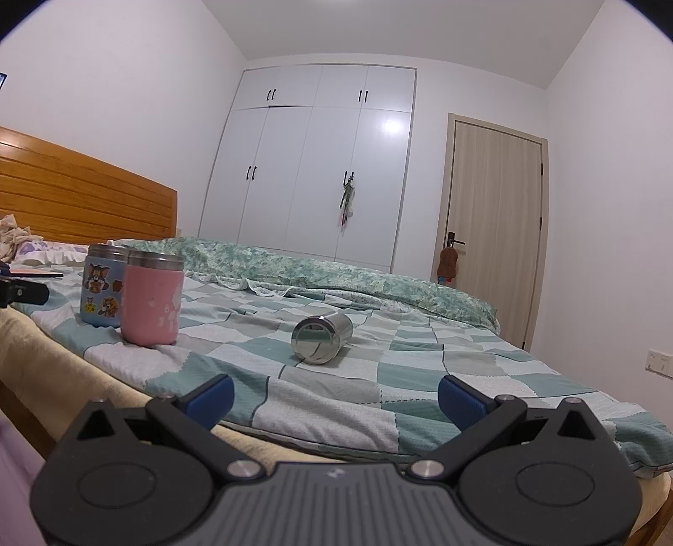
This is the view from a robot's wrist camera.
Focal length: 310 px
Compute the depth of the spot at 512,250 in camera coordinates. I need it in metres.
Roughly 2.175 metres
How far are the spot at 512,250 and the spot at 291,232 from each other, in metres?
Roughly 1.790 metres
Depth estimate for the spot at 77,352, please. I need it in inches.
Roughly 9.5 inches
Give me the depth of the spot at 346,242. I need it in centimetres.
Roughly 240.7 centimetres
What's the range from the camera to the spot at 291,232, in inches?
Roughly 97.9 inches
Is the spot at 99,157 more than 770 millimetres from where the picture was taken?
Yes
